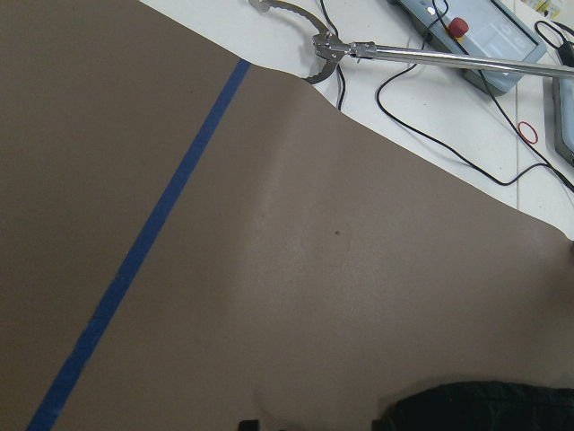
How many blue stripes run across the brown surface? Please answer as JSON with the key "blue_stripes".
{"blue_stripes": 1}

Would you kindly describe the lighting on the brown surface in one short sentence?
The brown surface is rather dimly lit, with soft, uneven shading.

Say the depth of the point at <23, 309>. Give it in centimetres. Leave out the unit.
21.8

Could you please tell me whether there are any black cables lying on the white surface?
Yes, there are.

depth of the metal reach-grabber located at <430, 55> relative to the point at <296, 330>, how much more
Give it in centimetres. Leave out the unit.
31.0

